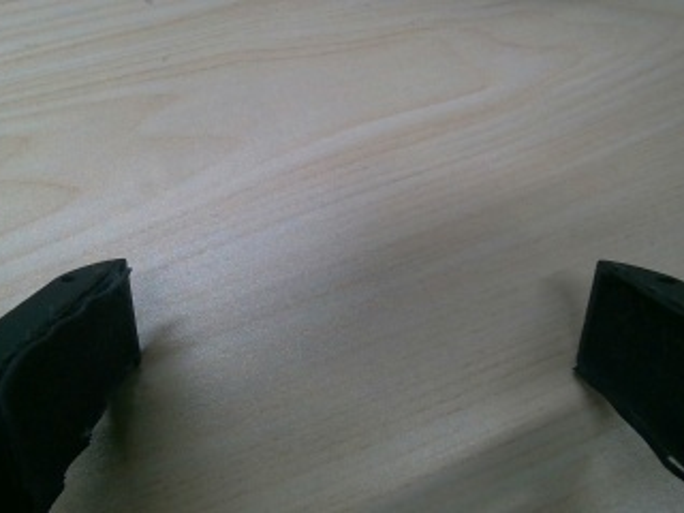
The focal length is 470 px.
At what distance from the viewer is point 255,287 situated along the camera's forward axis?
0.108 metres

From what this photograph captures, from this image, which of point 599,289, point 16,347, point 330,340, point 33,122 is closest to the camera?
point 16,347

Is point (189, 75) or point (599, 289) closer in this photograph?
point (599, 289)

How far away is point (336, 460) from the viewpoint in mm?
93

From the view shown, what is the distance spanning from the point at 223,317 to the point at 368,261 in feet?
0.119

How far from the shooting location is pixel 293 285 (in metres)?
0.108

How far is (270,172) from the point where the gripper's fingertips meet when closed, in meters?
0.038

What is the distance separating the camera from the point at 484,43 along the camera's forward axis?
0.144m

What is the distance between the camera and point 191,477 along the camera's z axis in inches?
3.56

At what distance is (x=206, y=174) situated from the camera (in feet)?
0.394

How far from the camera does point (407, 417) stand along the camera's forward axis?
0.319ft

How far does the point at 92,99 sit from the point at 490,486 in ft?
0.460

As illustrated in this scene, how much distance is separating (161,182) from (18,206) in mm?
36

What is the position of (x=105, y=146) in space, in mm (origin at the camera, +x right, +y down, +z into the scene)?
(-64, -30, 122)

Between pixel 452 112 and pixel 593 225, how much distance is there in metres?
0.048

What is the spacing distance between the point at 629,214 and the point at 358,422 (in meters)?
0.086

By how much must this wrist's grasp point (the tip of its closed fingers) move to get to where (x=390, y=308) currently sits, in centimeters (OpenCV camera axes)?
(0.7, 0.4, -0.7)

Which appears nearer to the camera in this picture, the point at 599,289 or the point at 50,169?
the point at 599,289

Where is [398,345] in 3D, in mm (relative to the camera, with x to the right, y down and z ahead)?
(12, 20, 104)

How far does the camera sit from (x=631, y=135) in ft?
0.432

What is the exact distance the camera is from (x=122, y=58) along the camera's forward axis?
0.445ft

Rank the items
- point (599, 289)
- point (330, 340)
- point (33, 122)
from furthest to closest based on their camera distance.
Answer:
1. point (33, 122)
2. point (330, 340)
3. point (599, 289)

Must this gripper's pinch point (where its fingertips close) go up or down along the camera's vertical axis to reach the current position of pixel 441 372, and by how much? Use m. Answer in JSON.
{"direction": "down", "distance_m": 0.018}

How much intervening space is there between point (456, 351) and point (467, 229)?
31 mm

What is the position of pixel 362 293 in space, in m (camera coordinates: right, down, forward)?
(0.005, 0.009, 0.108)

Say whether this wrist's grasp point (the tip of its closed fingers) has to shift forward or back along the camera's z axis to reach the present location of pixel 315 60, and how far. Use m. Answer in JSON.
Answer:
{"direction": "forward", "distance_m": 0.025}
